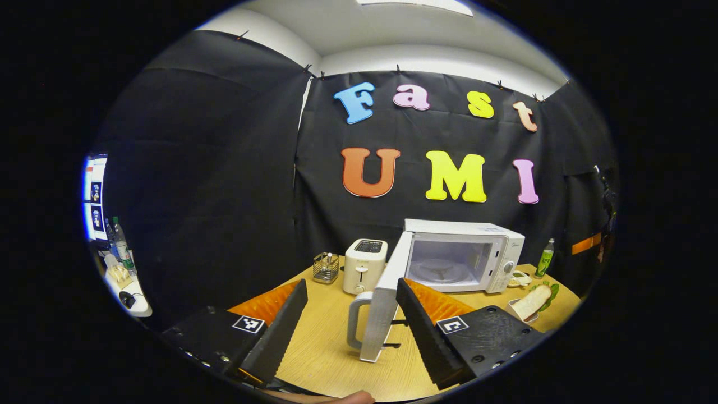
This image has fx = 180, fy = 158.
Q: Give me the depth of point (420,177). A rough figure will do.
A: 36 inches
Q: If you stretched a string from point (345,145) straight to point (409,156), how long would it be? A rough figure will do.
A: 15 inches
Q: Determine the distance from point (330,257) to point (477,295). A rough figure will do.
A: 22 inches
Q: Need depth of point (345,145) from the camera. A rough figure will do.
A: 40 inches
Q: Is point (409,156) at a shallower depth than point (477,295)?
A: nope
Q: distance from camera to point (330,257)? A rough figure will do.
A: 23 inches
